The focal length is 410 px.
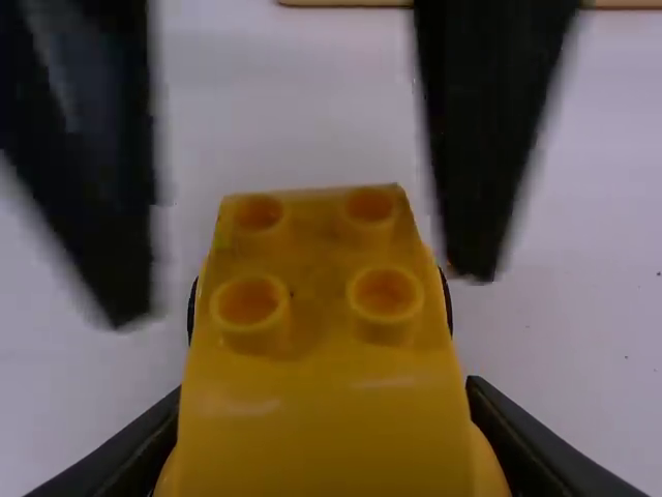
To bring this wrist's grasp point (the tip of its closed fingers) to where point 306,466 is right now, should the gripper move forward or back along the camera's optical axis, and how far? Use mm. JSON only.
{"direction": "back", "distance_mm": 41}

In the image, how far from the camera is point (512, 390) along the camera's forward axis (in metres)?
0.10

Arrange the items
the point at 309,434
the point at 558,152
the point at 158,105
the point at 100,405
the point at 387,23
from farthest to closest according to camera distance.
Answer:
the point at 387,23 > the point at 158,105 > the point at 558,152 > the point at 100,405 > the point at 309,434

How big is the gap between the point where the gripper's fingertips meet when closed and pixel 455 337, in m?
0.04

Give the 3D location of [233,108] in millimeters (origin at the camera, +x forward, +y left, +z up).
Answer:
(217, 53, 78)

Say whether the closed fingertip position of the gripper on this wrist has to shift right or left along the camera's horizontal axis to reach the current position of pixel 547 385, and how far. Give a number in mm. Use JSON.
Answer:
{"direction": "right", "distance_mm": 55}

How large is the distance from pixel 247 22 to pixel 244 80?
0.11m

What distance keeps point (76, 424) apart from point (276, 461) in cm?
7.4

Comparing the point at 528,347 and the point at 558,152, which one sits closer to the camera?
the point at 528,347

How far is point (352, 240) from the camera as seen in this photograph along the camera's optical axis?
0.07 meters

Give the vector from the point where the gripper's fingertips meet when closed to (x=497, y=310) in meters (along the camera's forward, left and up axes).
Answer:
(0.027, -0.049, 0.018)

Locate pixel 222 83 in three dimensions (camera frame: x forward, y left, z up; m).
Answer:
(0.240, 0.065, 0.101)

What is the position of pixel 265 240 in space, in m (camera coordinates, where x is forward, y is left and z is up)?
(0.069, 0.011, 0.002)

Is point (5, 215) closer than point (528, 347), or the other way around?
point (528, 347)

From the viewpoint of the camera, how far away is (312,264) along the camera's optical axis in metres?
0.07

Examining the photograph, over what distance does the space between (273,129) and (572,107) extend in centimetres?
15.8

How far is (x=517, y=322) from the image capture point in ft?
0.39

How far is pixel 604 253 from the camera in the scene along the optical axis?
0.14 metres

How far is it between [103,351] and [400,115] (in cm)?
16.9

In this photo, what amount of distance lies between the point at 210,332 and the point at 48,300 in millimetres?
97

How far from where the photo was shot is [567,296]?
0.12 m

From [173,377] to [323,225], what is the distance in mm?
66

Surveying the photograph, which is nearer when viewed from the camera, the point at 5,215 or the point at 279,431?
the point at 279,431

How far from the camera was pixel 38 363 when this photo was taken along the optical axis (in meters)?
0.11

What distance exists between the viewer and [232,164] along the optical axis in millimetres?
179

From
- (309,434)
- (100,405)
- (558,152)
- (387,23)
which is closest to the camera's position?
(309,434)

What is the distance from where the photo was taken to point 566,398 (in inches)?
4.03
